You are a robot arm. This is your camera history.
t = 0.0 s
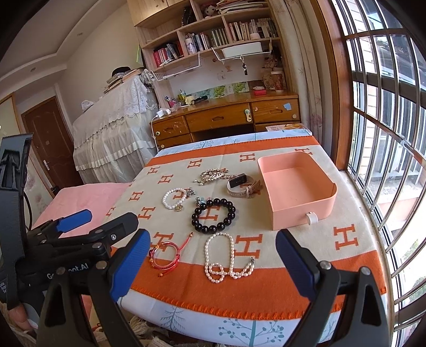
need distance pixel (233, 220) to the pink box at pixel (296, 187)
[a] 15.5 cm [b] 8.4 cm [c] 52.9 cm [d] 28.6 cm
[a]

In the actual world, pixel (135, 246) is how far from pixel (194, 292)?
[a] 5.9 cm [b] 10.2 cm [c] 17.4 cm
[c]

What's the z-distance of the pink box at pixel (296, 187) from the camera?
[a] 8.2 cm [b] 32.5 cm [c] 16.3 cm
[b]

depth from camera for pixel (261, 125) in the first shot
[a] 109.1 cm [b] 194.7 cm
[a]

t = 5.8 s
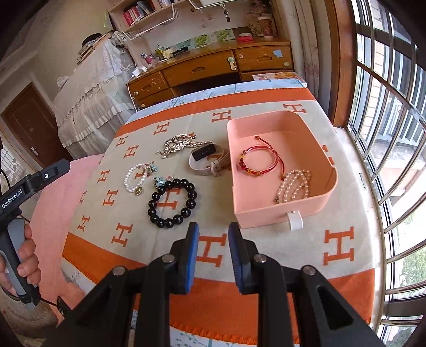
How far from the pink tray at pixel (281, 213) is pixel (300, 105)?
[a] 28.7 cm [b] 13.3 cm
[a]

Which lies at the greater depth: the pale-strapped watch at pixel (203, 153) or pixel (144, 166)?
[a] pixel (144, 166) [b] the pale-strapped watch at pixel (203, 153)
[a]

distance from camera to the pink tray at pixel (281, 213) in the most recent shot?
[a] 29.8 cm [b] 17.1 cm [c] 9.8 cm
[b]

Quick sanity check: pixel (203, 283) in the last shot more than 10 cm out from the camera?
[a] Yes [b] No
[a]

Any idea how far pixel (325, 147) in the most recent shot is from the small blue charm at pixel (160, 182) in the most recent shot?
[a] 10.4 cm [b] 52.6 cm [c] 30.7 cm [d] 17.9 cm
[c]

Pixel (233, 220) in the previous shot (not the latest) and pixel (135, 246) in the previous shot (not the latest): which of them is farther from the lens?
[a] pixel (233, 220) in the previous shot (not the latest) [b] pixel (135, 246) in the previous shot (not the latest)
[a]

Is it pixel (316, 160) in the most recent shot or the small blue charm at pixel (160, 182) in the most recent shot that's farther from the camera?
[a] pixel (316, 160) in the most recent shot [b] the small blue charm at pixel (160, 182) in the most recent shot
[b]

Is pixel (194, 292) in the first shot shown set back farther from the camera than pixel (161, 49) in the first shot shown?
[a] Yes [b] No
[b]

